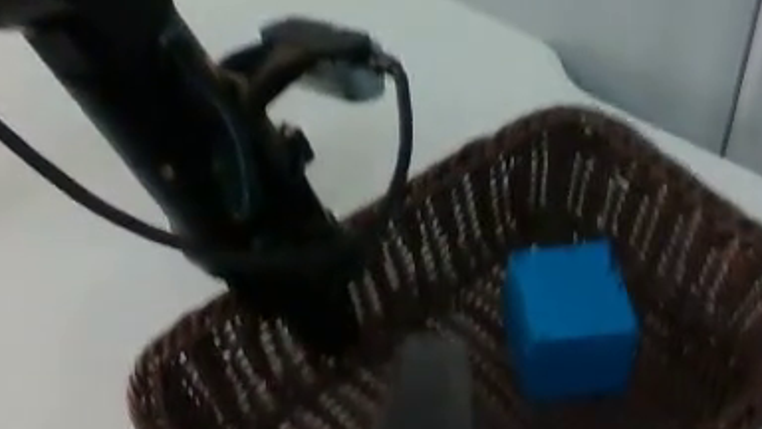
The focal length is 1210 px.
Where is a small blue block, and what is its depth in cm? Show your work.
Position in the image: (568, 310)
Edge pixels: (564, 247), (579, 395)
Span in the image = √((579 - 564)² + (395 - 247)²) = 149 px
Actual span ≈ 7.3 cm
Distance from the camera = focal length × actual span / span in the image = 1210 × 7.3 / 149 = 59.3 cm
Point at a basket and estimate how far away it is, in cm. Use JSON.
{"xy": [256, 426], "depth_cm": 58.0}
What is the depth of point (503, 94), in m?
0.805
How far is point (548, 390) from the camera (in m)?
0.602
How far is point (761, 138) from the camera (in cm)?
75.5
